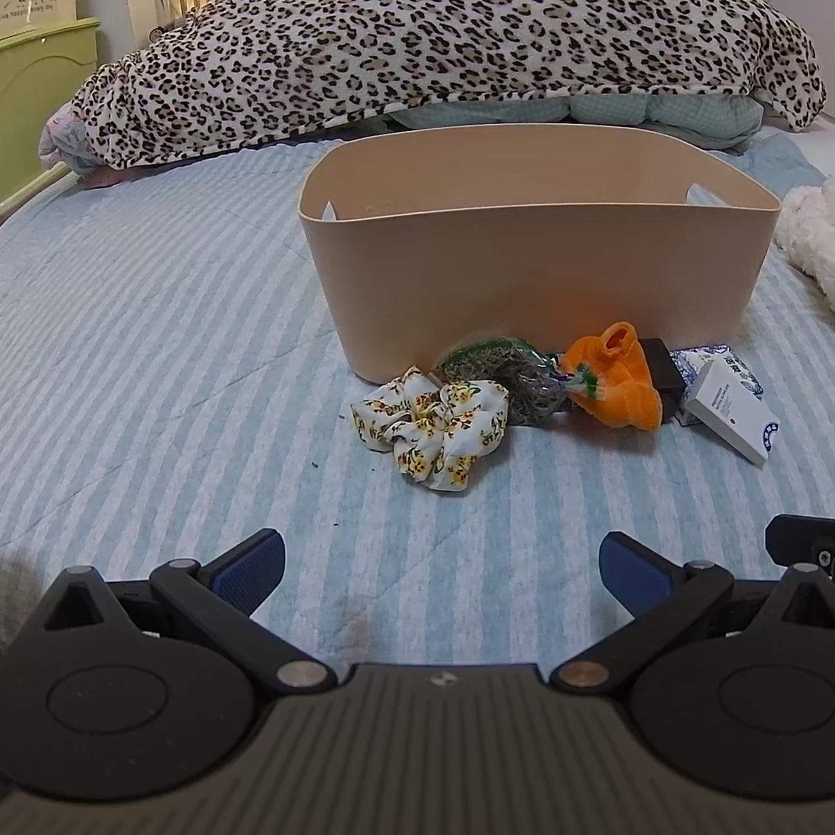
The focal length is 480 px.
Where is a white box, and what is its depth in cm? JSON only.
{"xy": [733, 409], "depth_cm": 22.8}
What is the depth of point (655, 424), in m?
0.221
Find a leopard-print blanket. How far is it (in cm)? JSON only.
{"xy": [431, 65], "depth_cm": 58.0}
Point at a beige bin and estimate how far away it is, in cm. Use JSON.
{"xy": [532, 270], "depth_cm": 22.8}
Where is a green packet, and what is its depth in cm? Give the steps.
Position in the image: (508, 376)
Edges: (464, 346), (558, 411)
Span in pixels = sqrt((558 - 464)**2 + (411 - 346)**2) = 114 px
Actual span ~ 6.0 cm
Distance = focal length * actual span / span in pixels = 480 * 6.0 / 114 = 25.3 cm
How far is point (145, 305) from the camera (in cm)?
36.7
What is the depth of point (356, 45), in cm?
55.4
